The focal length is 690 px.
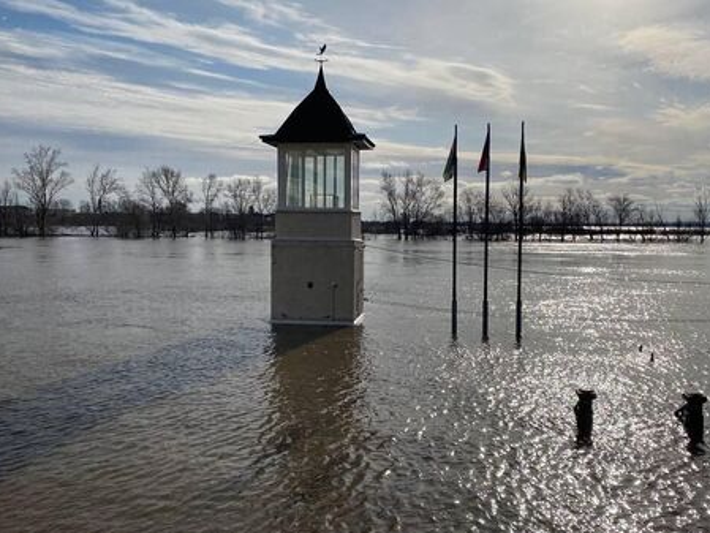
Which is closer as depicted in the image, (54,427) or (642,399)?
(54,427)

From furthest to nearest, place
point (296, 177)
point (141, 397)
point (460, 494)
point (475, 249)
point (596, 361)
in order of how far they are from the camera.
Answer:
1. point (475, 249)
2. point (296, 177)
3. point (596, 361)
4. point (141, 397)
5. point (460, 494)

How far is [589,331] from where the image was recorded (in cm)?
1874

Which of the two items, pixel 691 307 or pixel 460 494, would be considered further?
pixel 691 307

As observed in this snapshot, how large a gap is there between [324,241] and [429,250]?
182ft

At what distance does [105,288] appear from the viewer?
28.0 metres

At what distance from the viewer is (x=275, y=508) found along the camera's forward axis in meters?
6.88

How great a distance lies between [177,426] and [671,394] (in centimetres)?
821

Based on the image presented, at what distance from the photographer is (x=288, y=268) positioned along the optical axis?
60.0 feet

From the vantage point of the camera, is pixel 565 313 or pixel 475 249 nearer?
pixel 565 313

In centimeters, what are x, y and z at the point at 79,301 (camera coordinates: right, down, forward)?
(-953, 121, 2346)

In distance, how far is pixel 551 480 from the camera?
25.7ft

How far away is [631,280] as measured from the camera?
35206mm

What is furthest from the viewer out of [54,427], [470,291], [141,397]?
[470,291]

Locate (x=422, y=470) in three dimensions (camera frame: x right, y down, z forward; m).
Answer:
(0.79, 2.37, 8.01)

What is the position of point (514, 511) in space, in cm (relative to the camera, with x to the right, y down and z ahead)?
(162, 249, 702)

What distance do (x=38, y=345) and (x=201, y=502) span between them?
9.92 meters

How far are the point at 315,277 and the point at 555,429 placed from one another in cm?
963

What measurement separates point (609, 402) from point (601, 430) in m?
1.69

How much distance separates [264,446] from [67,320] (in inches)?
495

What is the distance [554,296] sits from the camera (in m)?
27.1

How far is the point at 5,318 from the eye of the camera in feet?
62.6

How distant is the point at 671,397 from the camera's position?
38.2 feet
